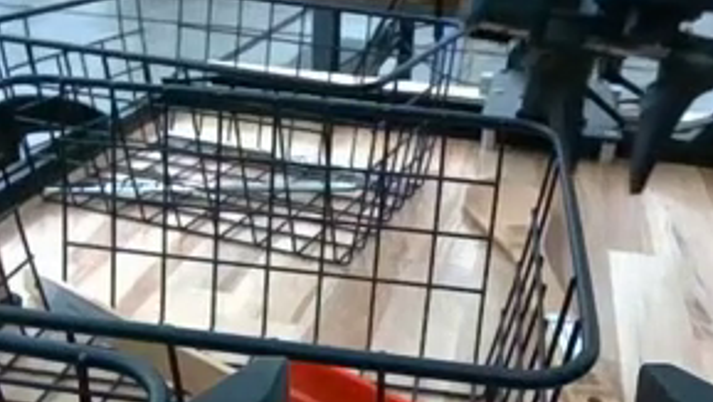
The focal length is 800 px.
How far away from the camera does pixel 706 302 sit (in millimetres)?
511

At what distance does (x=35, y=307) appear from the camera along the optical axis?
0.49 metres

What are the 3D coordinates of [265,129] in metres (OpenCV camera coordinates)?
(-0.089, -0.069, 0.806)

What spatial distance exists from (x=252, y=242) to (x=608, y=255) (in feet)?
0.85

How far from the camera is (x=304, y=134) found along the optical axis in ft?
2.63

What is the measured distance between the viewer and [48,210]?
1.988 feet

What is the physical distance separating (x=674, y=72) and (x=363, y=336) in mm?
235

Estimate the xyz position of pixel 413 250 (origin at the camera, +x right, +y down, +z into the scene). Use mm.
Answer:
(41, 36, 577)

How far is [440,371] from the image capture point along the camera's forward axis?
0.684ft

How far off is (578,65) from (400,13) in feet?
4.43

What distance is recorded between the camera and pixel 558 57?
46.3 cm

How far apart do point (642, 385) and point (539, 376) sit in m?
0.10

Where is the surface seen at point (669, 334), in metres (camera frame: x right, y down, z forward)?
(0.192, 0.081, 0.474)

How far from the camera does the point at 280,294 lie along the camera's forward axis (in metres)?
0.52

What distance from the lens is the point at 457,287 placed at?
20.77 inches

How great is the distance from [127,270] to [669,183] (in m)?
0.47

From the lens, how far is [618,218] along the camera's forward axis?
634 mm
